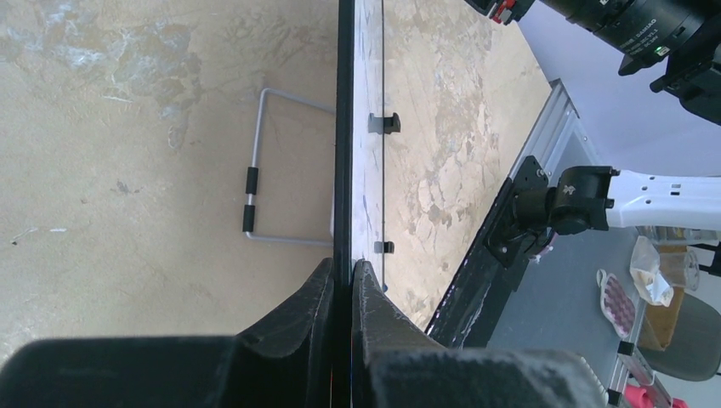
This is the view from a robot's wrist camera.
Report the depth value at the spot at pixel <150, 193>. Use inches. Use a full sentence. Seen from the camera, the spot at pixel <150, 193> lies at a depth of 12 in.
Which is further off, the spot at pixel <354, 267> or the spot at pixel <598, 99>? Use a full sentence. In this photo, of the spot at pixel <354, 267> and the spot at pixel <598, 99>, the more distant one is the spot at pixel <598, 99>.
Estimate the camera's range to the spot at pixel <440, 297>. Use inches. Use a full sentence. Looking through the camera, the spot at pixel <440, 297> is about 20 in away.
